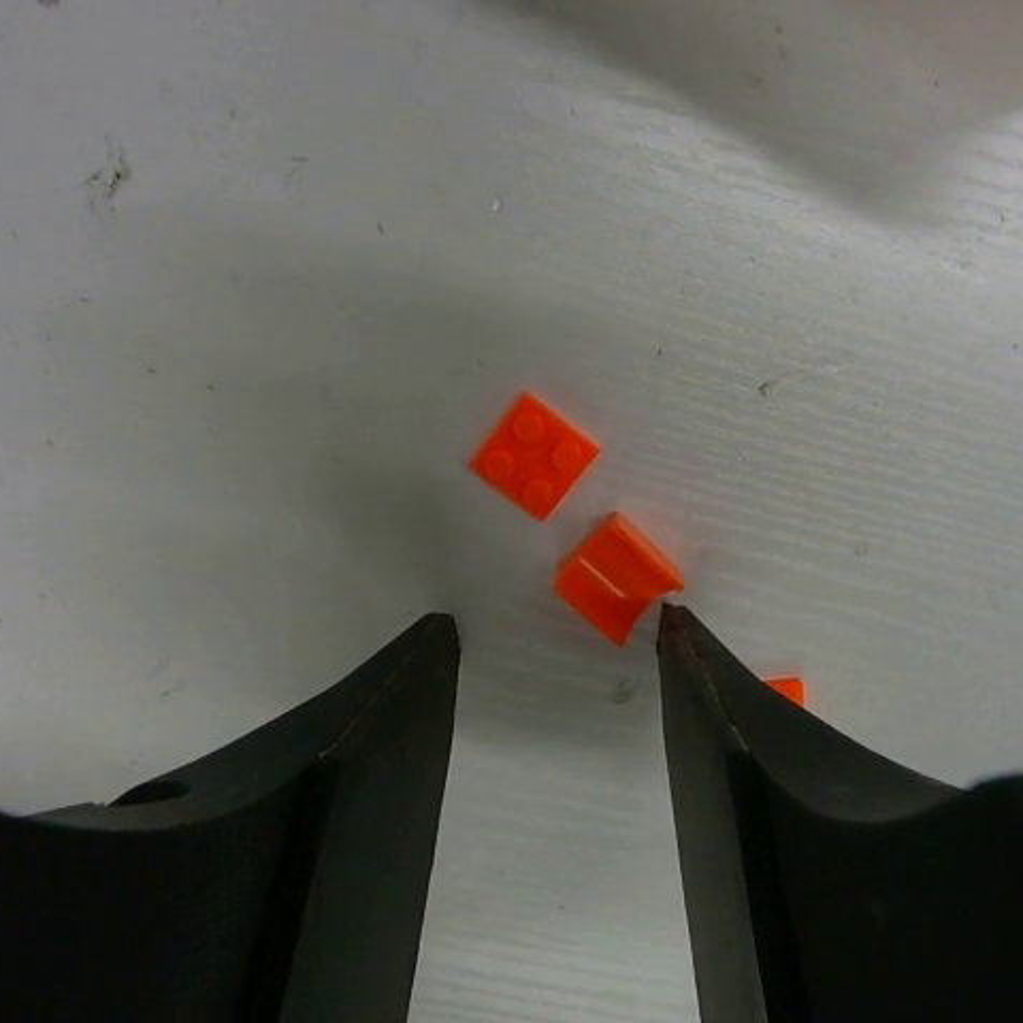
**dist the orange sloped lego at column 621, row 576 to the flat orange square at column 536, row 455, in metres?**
0.026 metres

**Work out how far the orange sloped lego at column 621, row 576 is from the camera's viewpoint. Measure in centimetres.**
14.7 centimetres

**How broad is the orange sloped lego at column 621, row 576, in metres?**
0.018 metres

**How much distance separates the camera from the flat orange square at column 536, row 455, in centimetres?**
14.2 centimetres

